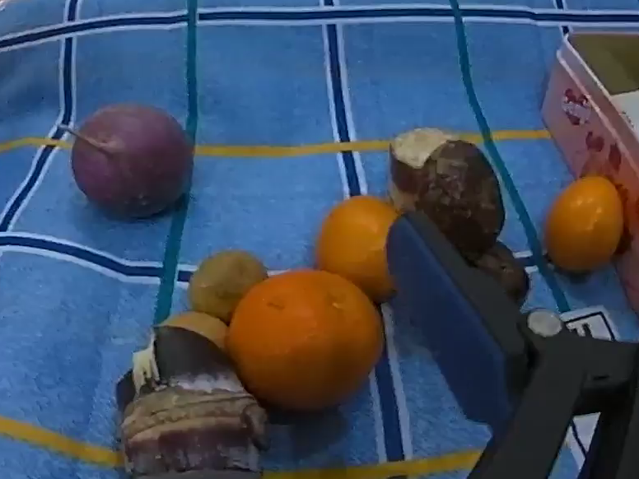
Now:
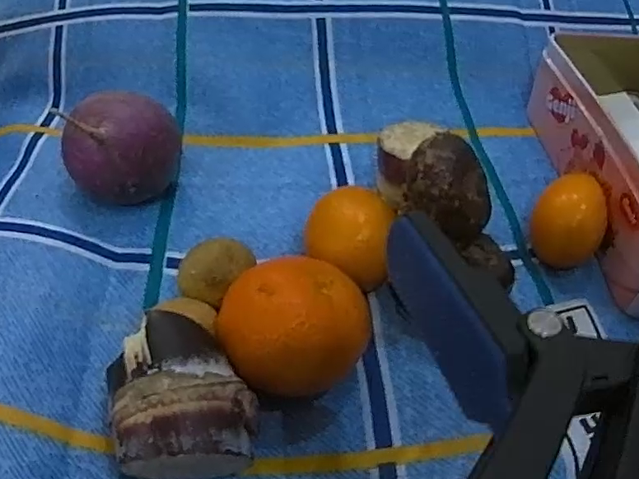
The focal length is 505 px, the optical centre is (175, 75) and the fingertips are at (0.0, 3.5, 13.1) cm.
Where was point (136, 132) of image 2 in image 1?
[145, 146]
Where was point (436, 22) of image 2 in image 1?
[448, 25]
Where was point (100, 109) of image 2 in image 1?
[109, 123]
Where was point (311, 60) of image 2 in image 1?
[323, 67]
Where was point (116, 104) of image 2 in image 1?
[125, 118]
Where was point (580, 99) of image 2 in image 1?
[594, 100]
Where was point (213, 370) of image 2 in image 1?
[221, 386]
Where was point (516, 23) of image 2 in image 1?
[529, 23]
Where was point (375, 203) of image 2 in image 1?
[389, 213]
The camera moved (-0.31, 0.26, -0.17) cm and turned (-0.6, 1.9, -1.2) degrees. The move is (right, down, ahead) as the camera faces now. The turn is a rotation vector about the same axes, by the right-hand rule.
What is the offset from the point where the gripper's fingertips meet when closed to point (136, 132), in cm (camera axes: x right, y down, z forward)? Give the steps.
Match in image 1: (145, 146)
Lens distortion: small
Corrected for the turn = (145, 146) rotated by (0.6, -1.9, 1.2) degrees = (127, 140)
Shift in x = 127 − 136 = -9 px, too small to triangulate
Estimated depth ≈ 20.1 cm
Right of the camera = (x − centre x) × depth ÷ focal length = (136 − 175) × 20.1 ÷ 505 = -1.6 cm
Down from the camera = (y − centre y) × depth ÷ focal length = (132 − 75) × 20.1 ÷ 505 = 2.3 cm
From the fingertips = (right, down, depth) − fingertips = (-1.6, 2.3, 20.1) − (0.0, 3.5, 13.1) = (-1.6, -1.2, 7.0) cm
If I closed now, would that point be between the fingertips? no
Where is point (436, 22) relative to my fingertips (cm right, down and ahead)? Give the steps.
Match in image 1: (448, 25)
Lens distortion: too large to triangulate
Estimated depth ≈ 26.4 cm
Right of the camera ≈ 15.1 cm
Down from the camera ≈ -3.1 cm
From the fingertips = (right, down, depth) − fingertips = (15.1, -3.1, 26.4) − (0.0, 3.5, 13.1) = (15.1, -6.6, 13.3) cm
If I closed now, would that point be between the fingertips? no
